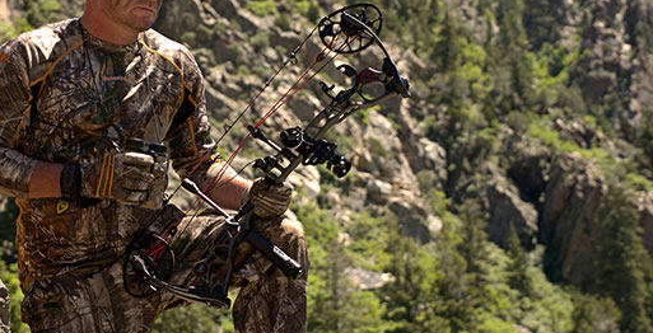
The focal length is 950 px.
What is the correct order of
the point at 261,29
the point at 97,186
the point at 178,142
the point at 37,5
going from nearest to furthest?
the point at 97,186 < the point at 178,142 < the point at 37,5 < the point at 261,29

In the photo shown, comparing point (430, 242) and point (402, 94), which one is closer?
point (402, 94)

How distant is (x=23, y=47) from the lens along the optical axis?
5557 mm

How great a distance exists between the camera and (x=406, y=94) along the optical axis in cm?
602

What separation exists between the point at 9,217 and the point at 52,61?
3757 cm

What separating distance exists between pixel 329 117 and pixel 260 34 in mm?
67735

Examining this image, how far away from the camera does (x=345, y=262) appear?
50.0 metres

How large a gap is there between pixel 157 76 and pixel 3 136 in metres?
1.06

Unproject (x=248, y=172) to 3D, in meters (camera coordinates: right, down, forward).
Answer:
(-3.83, 0.28, 46.70)

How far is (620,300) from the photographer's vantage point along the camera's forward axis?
80235 mm

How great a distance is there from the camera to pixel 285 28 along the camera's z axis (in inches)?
2987

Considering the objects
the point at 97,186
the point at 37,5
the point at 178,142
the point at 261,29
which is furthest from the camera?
the point at 261,29

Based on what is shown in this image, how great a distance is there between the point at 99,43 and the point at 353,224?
61.6m

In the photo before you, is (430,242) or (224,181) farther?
(430,242)

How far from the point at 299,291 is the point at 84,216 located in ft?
4.56

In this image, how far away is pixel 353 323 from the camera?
36.0 metres

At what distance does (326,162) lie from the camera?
5.86 m

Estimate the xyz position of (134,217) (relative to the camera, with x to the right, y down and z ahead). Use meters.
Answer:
(-1.20, 0.32, 5.89)

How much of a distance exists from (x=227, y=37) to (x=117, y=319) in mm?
65492

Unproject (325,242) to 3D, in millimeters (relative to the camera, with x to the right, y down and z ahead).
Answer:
(-96, 4845, 60898)

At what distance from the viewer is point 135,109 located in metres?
5.88

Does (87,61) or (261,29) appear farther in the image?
(261,29)

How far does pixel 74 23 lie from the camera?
229 inches
